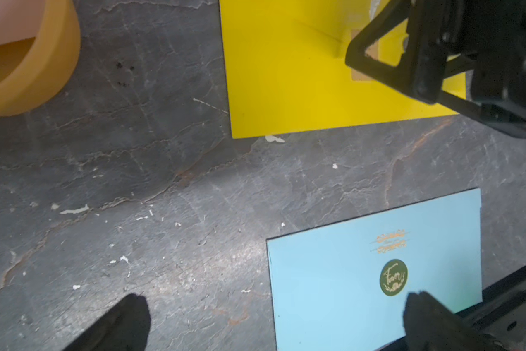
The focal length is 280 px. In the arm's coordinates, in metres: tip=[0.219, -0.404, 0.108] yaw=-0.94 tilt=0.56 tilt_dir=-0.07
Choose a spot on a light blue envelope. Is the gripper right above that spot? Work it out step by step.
Light blue envelope: at (340, 292)
Spot straight below the gripper: (219, 220)
Error right in the picture: about 0.095 m
Error up in the picture: about -0.065 m
Picture right, in the arm's axes = (cos(yaw), sin(yaw)) = (cos(-0.94), sin(-0.94)) = (0.590, -0.808)
Picture up, in the arm's axes = (-sin(yaw), cos(yaw)) = (0.808, 0.590)
Move = error right * picture right + error up * picture up = 0.095 * (0.590, -0.808) + (-0.065) * (0.808, 0.590) = (0.004, -0.115) m
New position = tip + move = (0.219, -0.404) + (0.004, -0.115) = (0.223, -0.519) m
Length of the move = sqrt(0.004^2 + (-0.115)^2) = 0.115 m
Lined up (within 0.02 m)? 0.115 >= 0.02, so no
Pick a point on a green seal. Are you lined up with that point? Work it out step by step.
Green seal: at (395, 270)
Spot straight below the gripper: (219, 220)
Error right in the picture: about 0.150 m
Error up in the picture: about -0.056 m
Picture right, in the arm's axes = (cos(yaw), sin(yaw)) = (cos(-0.94), sin(-0.94)) = (0.590, -0.808)
Picture up, in the arm's axes = (-sin(yaw), cos(yaw)) = (0.808, 0.590)
Move = error right * picture right + error up * picture up = 0.150 * (0.590, -0.808) + (-0.056) * (0.808, 0.590) = (0.043, -0.154) m
New position = tip + move = (0.219, -0.404) + (0.043, -0.154) = (0.262, -0.558) m
Length of the move = sqrt(0.043^2 + (-0.154)^2) = 0.160 m
Lined up (within 0.02 m)? 0.160 >= 0.02, so no
